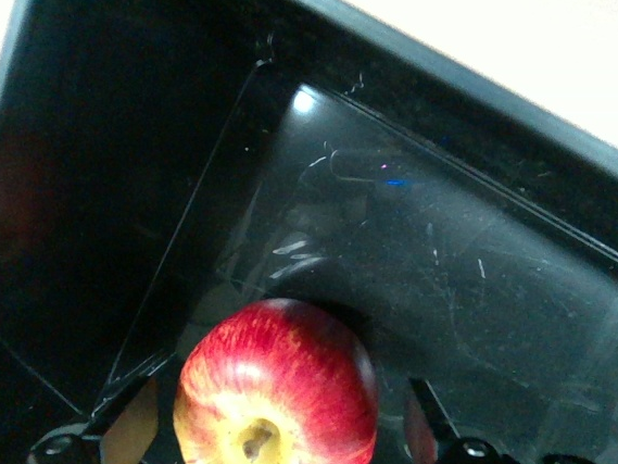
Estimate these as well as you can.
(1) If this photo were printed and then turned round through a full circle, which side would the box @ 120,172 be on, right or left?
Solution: left
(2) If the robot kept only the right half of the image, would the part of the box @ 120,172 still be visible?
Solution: no
